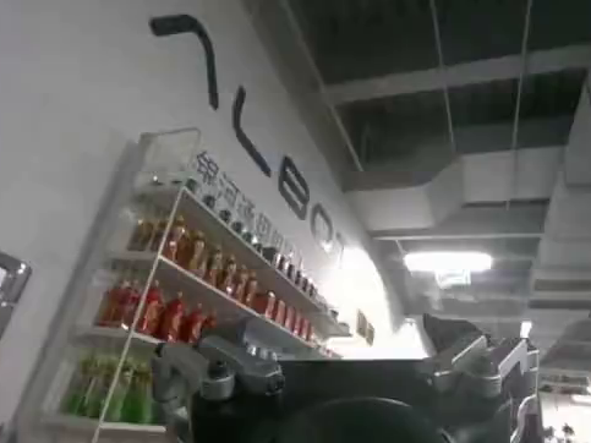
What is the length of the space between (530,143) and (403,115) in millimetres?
1560

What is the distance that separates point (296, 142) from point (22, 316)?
2.76 m

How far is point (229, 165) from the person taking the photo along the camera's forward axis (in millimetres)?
2875

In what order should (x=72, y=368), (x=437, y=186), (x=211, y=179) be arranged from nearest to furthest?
(x=72, y=368)
(x=211, y=179)
(x=437, y=186)

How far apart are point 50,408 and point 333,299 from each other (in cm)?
340.1

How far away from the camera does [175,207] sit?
178.0cm

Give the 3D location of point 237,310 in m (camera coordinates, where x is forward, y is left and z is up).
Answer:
(2.233, 0.312, -0.485)

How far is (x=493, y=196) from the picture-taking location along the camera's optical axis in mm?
5215

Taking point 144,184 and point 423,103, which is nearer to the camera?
point 144,184

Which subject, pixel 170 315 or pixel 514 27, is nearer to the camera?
pixel 170 315

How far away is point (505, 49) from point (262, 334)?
126.06 inches

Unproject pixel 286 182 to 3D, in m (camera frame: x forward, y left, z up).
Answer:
(3.681, 0.072, 0.346)

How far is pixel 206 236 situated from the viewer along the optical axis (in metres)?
2.17

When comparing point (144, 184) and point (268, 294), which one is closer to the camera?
point (144, 184)

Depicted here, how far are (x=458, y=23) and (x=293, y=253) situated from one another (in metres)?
2.73

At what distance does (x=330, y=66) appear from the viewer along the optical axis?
171.48 inches

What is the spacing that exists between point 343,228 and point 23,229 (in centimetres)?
385.7

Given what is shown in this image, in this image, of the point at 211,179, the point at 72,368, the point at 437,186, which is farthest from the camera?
the point at 437,186

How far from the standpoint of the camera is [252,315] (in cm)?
231.6

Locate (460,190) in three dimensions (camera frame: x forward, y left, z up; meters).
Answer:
(5.284, -2.204, 0.415)

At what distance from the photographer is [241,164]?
3009mm

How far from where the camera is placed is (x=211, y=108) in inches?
105.50

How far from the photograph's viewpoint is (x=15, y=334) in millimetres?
1581
